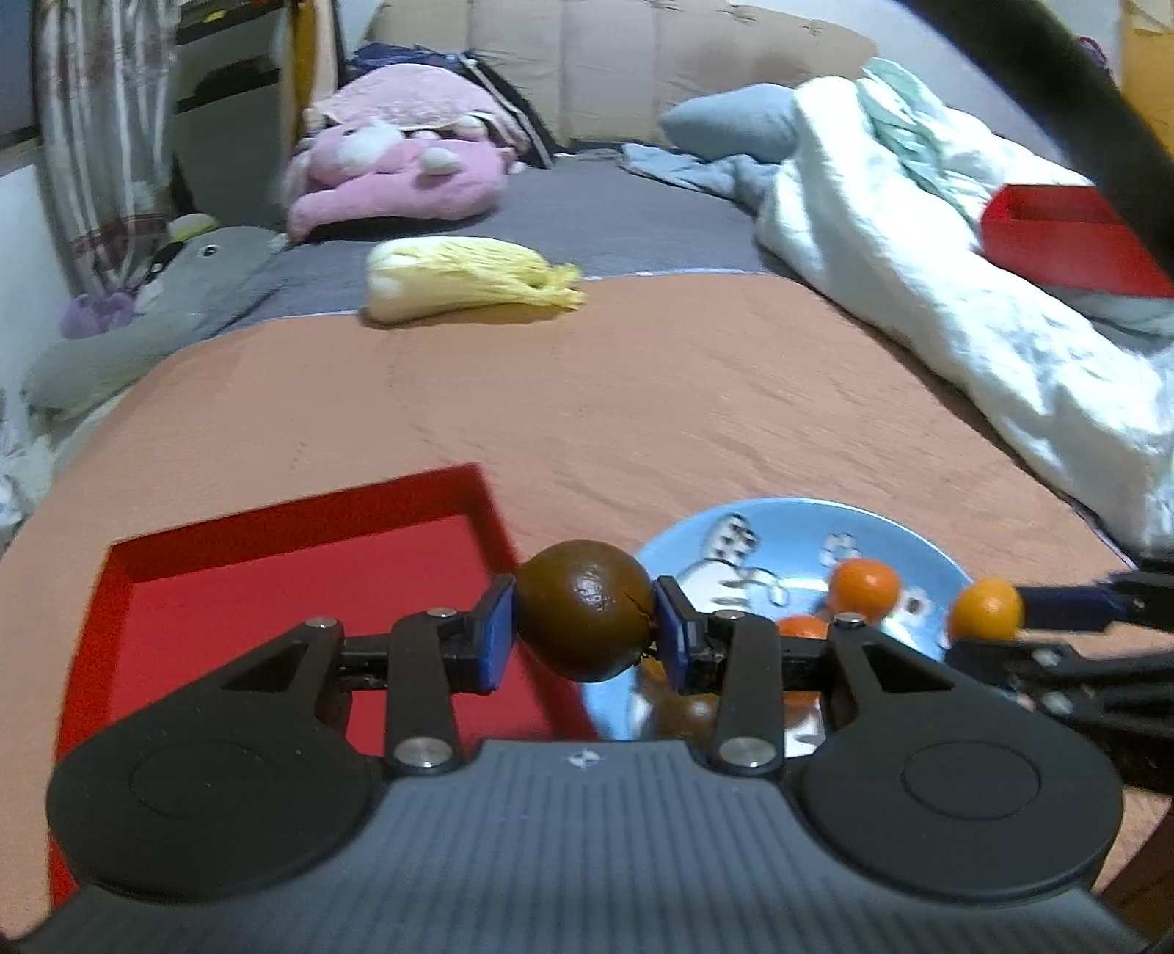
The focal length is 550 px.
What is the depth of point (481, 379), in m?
0.415
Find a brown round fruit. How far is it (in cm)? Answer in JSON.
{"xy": [585, 609], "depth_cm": 13.3}
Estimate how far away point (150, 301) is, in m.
0.930
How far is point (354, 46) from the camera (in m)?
1.213
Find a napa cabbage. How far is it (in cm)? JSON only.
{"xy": [469, 279], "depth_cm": 48.7}
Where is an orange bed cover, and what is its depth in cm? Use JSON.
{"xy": [660, 396], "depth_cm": 40.0}
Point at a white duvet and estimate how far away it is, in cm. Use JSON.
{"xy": [954, 293], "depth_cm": 39.9}
